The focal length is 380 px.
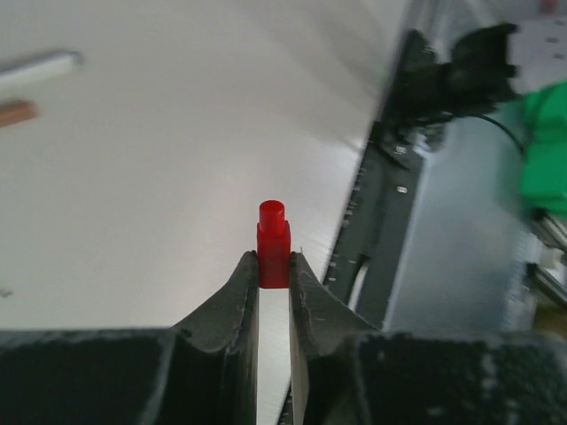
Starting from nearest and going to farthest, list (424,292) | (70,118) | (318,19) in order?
(70,118) < (318,19) < (424,292)

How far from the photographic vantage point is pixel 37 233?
275 mm

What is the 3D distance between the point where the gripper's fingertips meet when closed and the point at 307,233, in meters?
0.28

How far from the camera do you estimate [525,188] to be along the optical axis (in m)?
0.75

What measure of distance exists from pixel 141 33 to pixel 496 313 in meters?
0.71

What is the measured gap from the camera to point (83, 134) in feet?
0.97

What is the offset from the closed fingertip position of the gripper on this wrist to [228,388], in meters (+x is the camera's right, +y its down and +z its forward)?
(-0.005, 0.007, -0.095)

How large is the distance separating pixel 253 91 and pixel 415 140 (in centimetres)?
26.7

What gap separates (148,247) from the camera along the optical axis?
32.3 centimetres

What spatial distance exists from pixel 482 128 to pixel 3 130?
694 millimetres

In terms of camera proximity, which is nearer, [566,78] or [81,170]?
[81,170]

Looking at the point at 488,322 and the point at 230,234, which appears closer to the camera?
the point at 230,234

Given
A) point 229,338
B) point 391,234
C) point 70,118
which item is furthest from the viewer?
point 391,234

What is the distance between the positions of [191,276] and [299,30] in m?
0.29

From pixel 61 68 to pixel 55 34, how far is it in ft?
0.09

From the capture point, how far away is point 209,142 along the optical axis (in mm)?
359

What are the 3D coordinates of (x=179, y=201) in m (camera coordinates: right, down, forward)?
(-0.093, -0.010, 0.340)

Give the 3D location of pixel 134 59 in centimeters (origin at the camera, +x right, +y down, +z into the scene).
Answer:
(-12.6, -12.9, 31.9)

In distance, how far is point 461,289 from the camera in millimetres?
619

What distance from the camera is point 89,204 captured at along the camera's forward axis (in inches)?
11.65

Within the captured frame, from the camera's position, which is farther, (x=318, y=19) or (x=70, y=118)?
(x=318, y=19)

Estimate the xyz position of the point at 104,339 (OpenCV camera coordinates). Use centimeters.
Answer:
(-1.6, 1.1, 3.4)

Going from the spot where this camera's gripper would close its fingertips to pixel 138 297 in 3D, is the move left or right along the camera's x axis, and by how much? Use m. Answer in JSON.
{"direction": "left", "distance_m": 0.119}

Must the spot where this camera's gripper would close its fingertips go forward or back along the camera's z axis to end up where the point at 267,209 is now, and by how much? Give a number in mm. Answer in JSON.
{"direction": "back", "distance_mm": 21}

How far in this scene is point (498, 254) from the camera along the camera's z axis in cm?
70.2

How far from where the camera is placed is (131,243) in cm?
31.4

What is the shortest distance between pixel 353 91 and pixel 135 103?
0.28 meters
